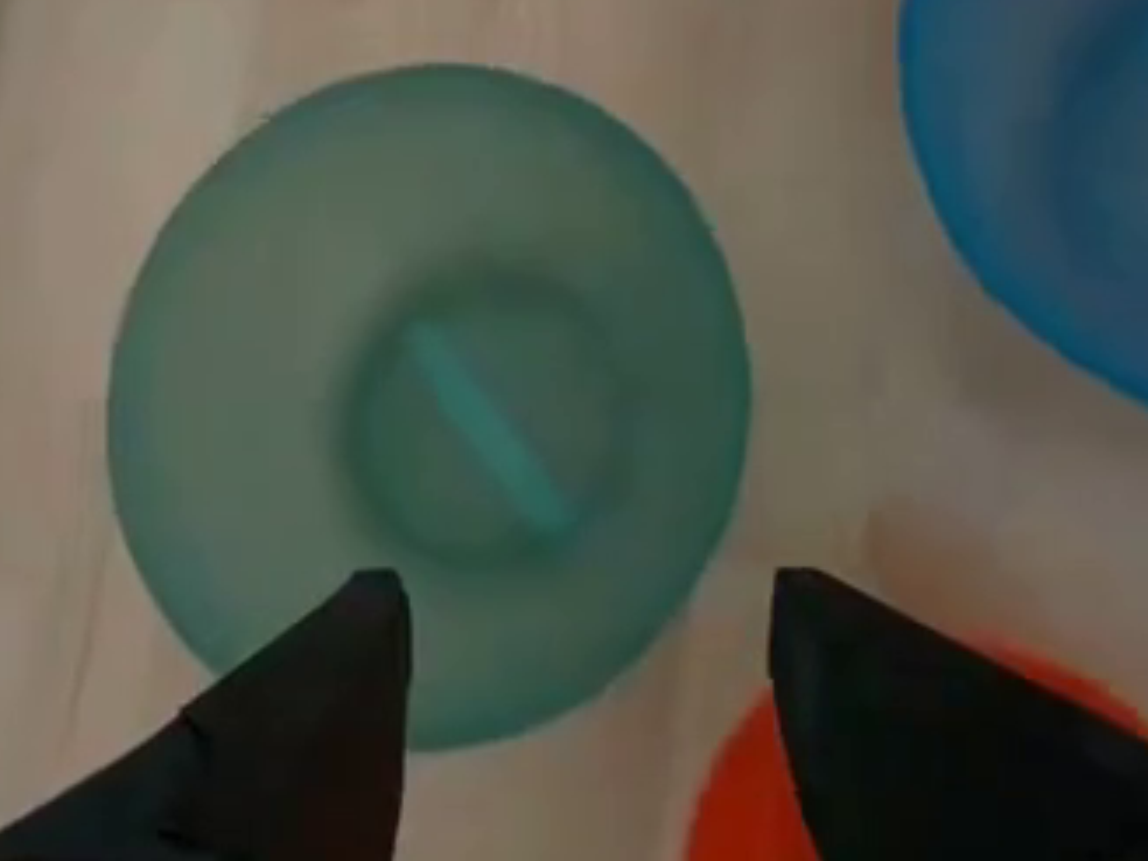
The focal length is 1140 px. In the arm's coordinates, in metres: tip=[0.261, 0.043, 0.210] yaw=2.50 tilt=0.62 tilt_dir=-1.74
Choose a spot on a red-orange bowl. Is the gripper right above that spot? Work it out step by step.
Red-orange bowl: pixel (775, 838)
Spot straight below the gripper: (784, 634)
Error right in the picture ≈ -0.005 m
Error up in the picture ≈ -0.052 m
Picture right, in the arm's axes = (cos(yaw), sin(yaw)) = (cos(2.50), sin(2.50)) = (-0.801, 0.598)
Picture up, in the arm's axes = (-sin(yaw), cos(yaw)) = (-0.598, -0.801)
Move = error right × picture right + error up × picture up = -0.005 × (-0.801, 0.598) + (-0.052) × (-0.598, -0.801) = (0.035, 0.039) m
Target = tip + move = (0.261, 0.043) + (0.035, 0.039) = (0.296, 0.082) m
Length of the move = √(0.035² + 0.039²) = 0.052 m
Lined up (within 0.02 m)? 0.052 ≥ 0.02, so no
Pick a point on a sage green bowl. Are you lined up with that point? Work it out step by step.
Sage green bowl: pixel (428, 407)
Spot straight below the gripper: (784, 634)
Error right in the picture ≈ -0.101 m
Error up in the picture ≈ 0.068 m
Picture right, in the arm's axes = (cos(yaw), sin(yaw)) = (cos(2.50), sin(2.50)) = (-0.801, 0.598)
Picture up, in the arm's axes = (-sin(yaw), cos(yaw)) = (-0.598, -0.801)
Move = error right × picture right + error up × picture up = -0.101 × (-0.801, 0.598) + 0.068 × (-0.598, -0.801) = (0.040, -0.115) m
Target = tip + move = (0.261, 0.043) + (0.040, -0.115) = (0.301, -0.072) m
Length of the move = √(0.040² + (-0.115)²) = 0.122 m
Lined up (within 0.02 m)? 0.122 ≥ 0.02, so no
